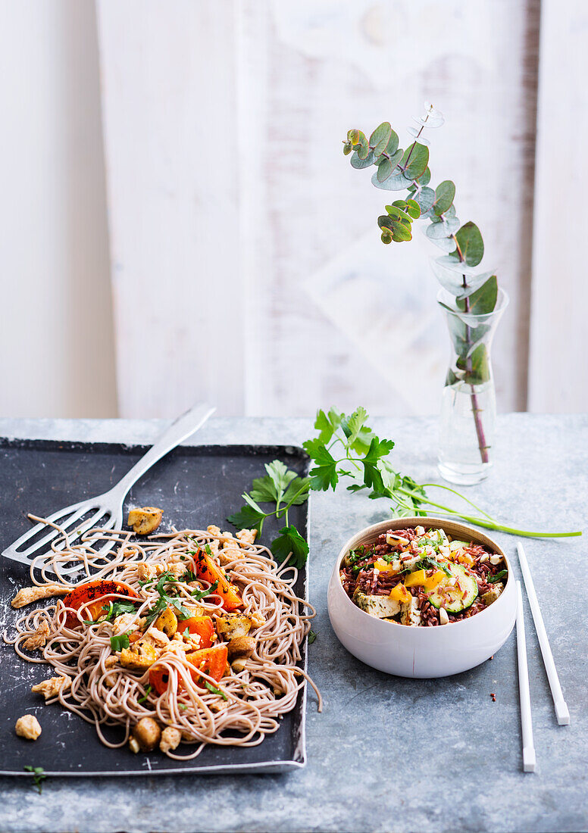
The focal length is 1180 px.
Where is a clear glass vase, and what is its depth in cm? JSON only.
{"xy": [469, 394], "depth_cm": 114.2}
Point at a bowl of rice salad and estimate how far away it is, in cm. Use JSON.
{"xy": [421, 597], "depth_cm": 87.8}
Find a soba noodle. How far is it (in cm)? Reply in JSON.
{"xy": [182, 699], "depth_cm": 84.4}
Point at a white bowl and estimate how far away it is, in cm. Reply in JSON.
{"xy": [421, 641], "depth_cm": 85.4}
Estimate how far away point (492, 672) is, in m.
0.902
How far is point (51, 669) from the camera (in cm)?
90.2
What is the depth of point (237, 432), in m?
1.313
